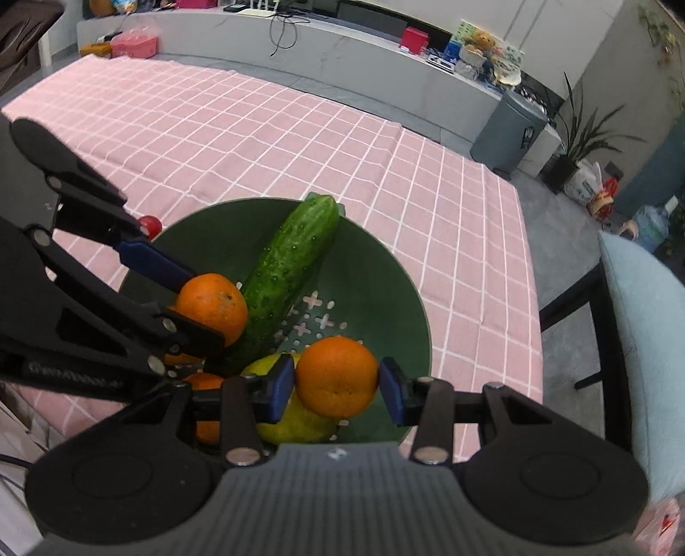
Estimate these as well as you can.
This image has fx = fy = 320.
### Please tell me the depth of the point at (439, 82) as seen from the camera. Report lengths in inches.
50 in.

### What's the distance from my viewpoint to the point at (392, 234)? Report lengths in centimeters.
35 cm.

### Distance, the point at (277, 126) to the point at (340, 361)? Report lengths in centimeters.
39 cm.

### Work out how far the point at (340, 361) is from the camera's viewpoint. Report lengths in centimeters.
14 cm.

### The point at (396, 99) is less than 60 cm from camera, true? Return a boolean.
False

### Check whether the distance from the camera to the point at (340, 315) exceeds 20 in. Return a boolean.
False

